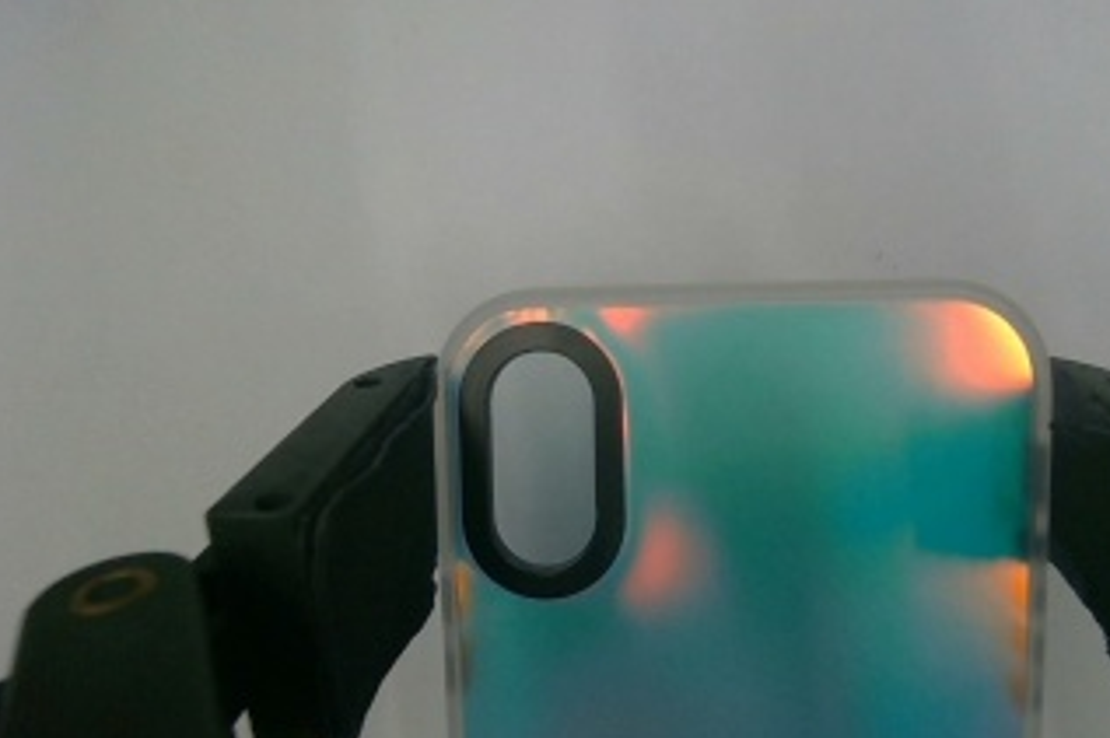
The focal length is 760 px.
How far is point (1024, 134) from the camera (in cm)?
15.3
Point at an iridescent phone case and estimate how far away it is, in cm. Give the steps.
Position in the image: (782, 624)
Opposite edges: (442, 528), (1038, 528)
Apparent size = 1038 - 442 = 596 px
Real size: about 6.1 cm
Depth = focal length * real size / apparent size = 760 * 6.1 / 596 = 7.8 cm
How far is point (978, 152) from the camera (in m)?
0.15
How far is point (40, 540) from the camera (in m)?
0.12
